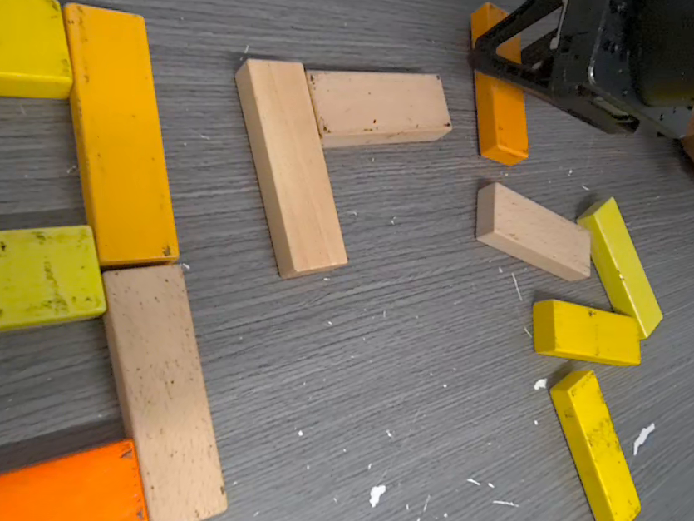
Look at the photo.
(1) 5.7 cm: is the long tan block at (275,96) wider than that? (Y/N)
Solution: N.
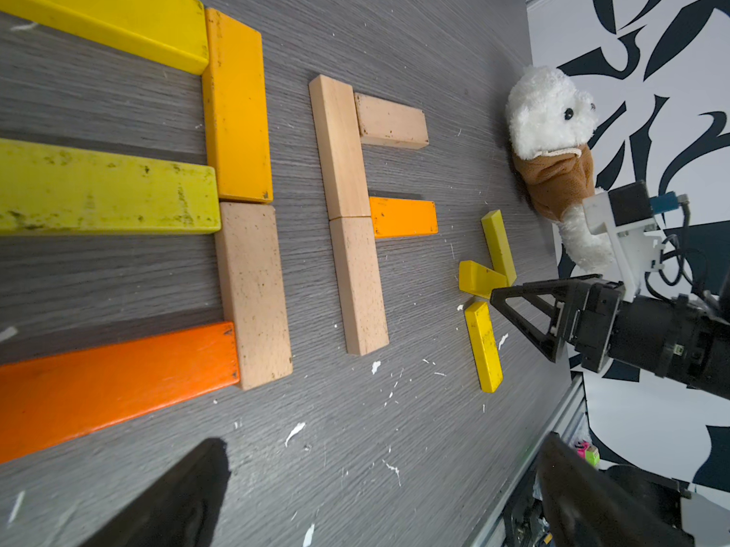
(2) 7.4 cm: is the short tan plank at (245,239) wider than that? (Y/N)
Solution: N.
